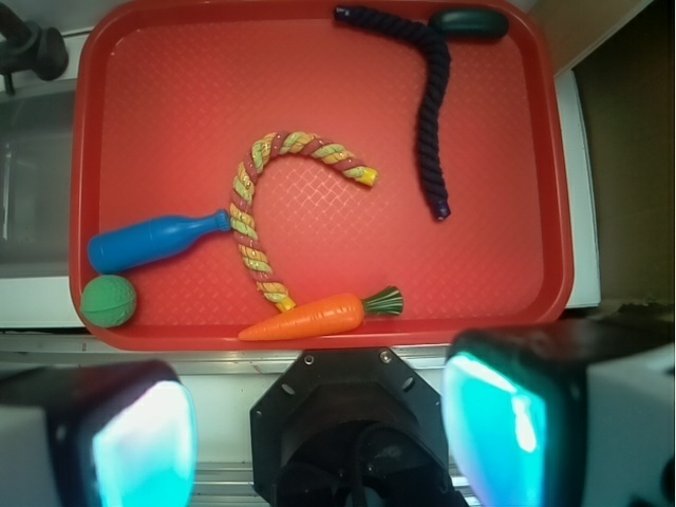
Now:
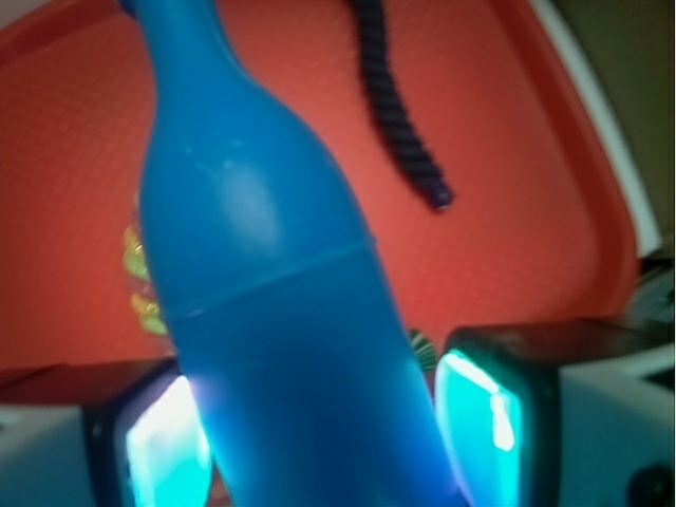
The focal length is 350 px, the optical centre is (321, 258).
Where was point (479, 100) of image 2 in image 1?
[492, 157]
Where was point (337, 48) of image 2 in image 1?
[408, 92]
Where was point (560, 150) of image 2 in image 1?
[539, 209]
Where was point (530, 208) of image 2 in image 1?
[502, 241]
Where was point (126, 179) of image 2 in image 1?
[245, 133]
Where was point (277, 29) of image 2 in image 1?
[373, 67]
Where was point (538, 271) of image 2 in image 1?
[491, 285]
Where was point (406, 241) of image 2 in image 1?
[408, 232]
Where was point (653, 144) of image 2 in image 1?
[615, 228]
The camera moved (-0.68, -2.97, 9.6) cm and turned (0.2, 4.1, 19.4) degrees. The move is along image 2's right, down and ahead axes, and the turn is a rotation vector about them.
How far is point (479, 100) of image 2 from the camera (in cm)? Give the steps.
Match in image 1: (492, 157)
Lens distortion: small
Corrected for the turn = (492, 157) rotated by (-0.2, -4.1, -19.4) degrees = (421, 116)
Shift in x = 421 - 479 = -58 px
Pixels from centre = 421 - 321 = 100 px
Depth = (focal length * move right - pixels from centre * move ahead) / shift = (350 * (-0.68) - 100 * 9.6) / (-58) = (-238 - 960) / (-58) = -1198 / (-58) = 20.7 cm
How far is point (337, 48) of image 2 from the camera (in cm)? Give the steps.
Match in image 1: (408, 92)
Lens distortion: small
Corrected for the turn = (408, 92) rotated by (-0.2, -4.1, -19.4) degrees = (323, 80)
Shift in y = 80 - 48 = 32 px
Pixels from centre = 80 - 258 = -178 px
Depth = (focal length * move down - pixels from centre * move ahead) / shift = (350 * (-2.97) - (-178) * 9.6) / 32 = (-1039.5 - (-1708.8)) / 32 = 669.3 / 32 = 20.9 cm
